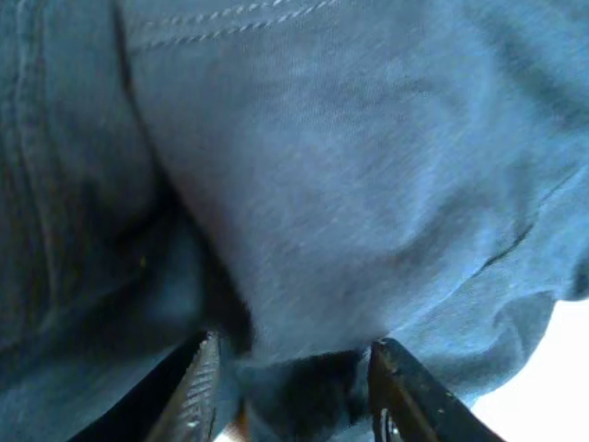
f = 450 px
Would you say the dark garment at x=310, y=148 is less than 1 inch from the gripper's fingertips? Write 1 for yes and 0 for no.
0
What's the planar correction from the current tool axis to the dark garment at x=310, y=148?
right 0.4 cm, then up 4.0 cm
